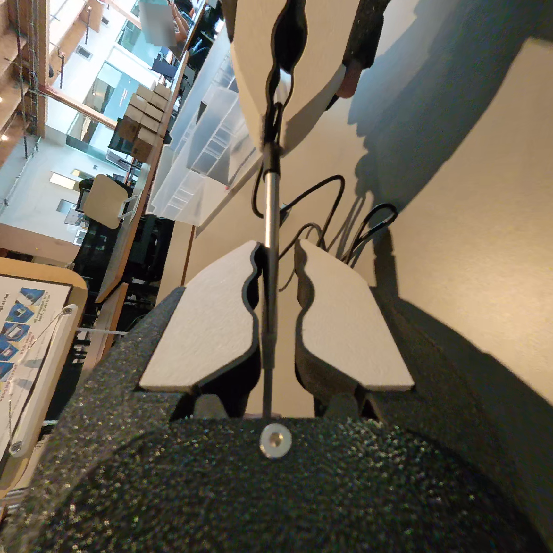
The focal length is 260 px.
- lens-to-pixel (87,198) distance (inches): 67.7
- lens-to-pixel (147,372) distance (inches): 2.6
- lens-to-pixel (169,212) distance (inches): 19.2
- lens-to-pixel (301,54) distance (inches): 5.1
- lens-to-pixel (338,264) distance (inches): 4.2
